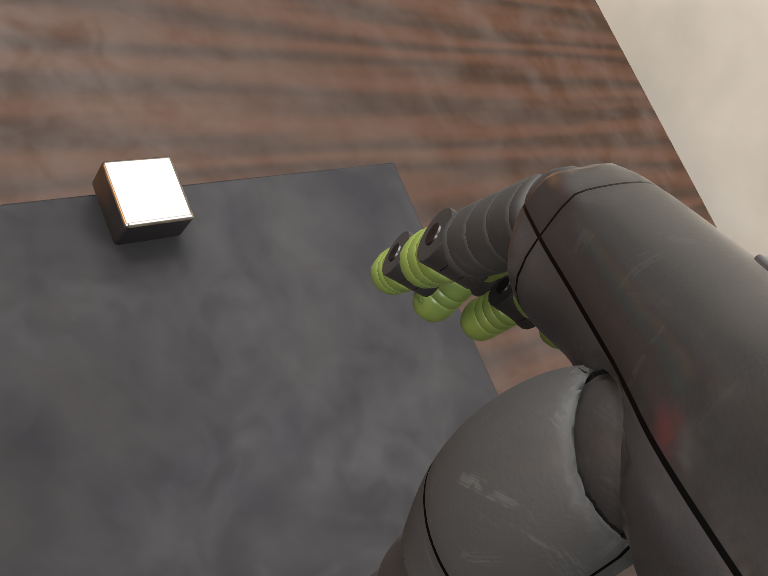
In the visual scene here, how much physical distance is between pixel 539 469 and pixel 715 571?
0.027 metres

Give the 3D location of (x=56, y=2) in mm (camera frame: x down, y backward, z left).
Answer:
(-169, -431, 194)

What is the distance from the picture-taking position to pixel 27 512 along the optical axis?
0.788 ft

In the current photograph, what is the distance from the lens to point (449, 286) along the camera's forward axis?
220 mm

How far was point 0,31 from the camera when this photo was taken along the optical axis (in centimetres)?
40.3

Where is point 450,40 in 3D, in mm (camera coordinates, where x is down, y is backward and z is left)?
(-220, -646, -59)

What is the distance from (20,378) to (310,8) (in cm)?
39.6

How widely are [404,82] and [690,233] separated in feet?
1.650

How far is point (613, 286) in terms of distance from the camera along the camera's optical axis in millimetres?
104

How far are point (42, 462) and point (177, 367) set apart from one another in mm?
60

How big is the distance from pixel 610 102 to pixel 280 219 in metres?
0.535

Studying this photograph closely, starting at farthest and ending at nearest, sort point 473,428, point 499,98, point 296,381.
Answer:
point 499,98, point 296,381, point 473,428

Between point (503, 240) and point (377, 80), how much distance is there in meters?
0.443

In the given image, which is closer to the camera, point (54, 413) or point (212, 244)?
point (54, 413)

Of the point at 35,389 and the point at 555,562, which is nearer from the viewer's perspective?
the point at 555,562

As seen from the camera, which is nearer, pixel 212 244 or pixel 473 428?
pixel 473 428

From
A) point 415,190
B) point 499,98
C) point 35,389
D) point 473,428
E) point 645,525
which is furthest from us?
point 499,98

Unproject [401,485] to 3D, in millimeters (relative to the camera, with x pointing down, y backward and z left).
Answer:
(89, -327, -8)

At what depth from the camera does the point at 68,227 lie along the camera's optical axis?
28.6 centimetres

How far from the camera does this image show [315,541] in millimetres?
293

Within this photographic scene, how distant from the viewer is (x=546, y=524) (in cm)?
9.6

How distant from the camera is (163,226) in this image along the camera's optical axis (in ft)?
0.966

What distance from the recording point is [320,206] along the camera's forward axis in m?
0.364
